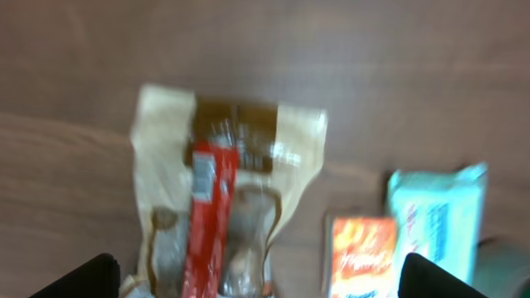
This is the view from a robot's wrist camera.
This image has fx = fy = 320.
Question: What's the sideways correction so the jaws line up with the snack bag at pixel (435, 200) in centimetres?
Answer: right: 14.9

Question: how far forward along the gripper's axis is the snack bag at pixel (435, 200) relative to the finger tips
Measure in centimetres. Number only.
Answer: 15.0

